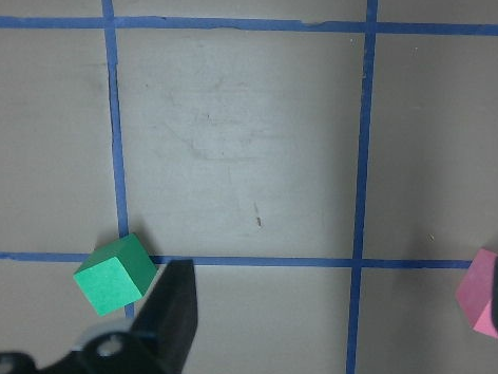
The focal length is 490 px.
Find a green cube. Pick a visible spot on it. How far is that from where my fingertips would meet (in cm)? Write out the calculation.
Where the fingertips would meet: at (343, 267), depth ≈ 15.9 cm
Green cube: at (114, 274), depth ≈ 45.8 cm
Ahead = object depth - fingertip depth = 45.8 - 15.9 = 29.9 cm
Right of the fingertips ≈ -19.1 cm
Down from the fingertips ≈ 7.9 cm
Straight-line distance = √(ahead² + right² + down²) = √(29.9² + (-19.1)² + 7.9²) = 36.3 cm
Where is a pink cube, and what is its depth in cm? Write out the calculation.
Position in the image: (480, 292)
Edges: (477, 253), (478, 332)
Apparent span = √((478 - 477)² + (332 - 253)²) = 79 px
Physical span ≈ 8.0 cm
Depth = focal length × physical span / apparent span = 490 × 8.0 / 79 = 49.6 cm
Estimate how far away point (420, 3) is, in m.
0.449
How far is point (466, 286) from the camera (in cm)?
50.8
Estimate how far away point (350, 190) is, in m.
0.494
